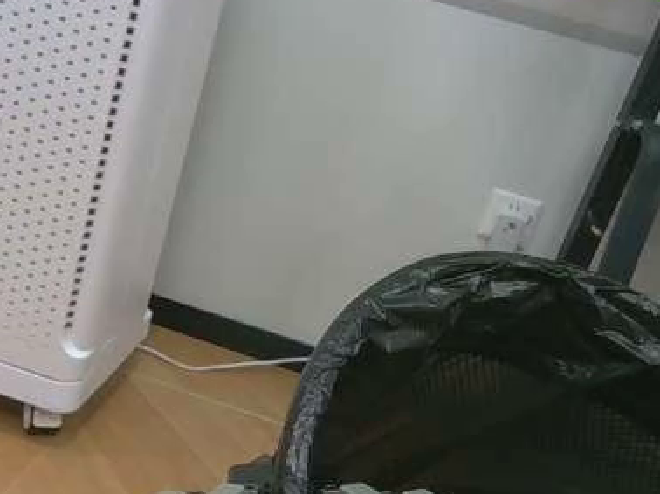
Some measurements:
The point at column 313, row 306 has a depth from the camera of 129.6 centimetres.
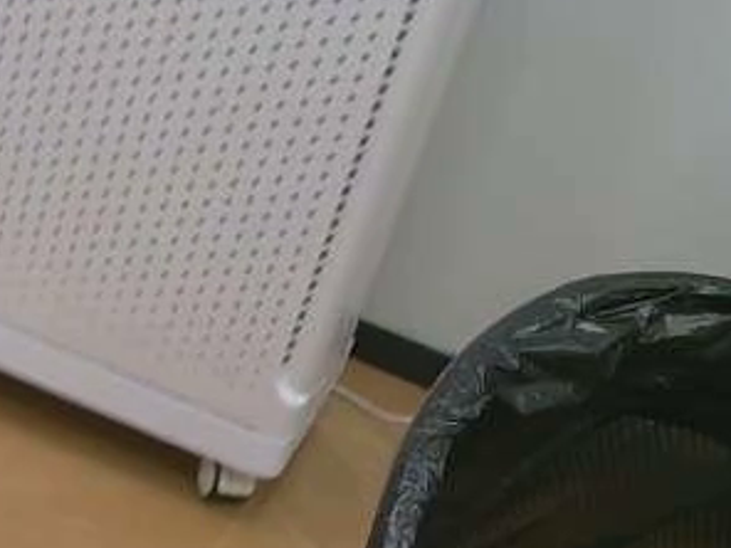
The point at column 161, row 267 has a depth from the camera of 82.3 centimetres.
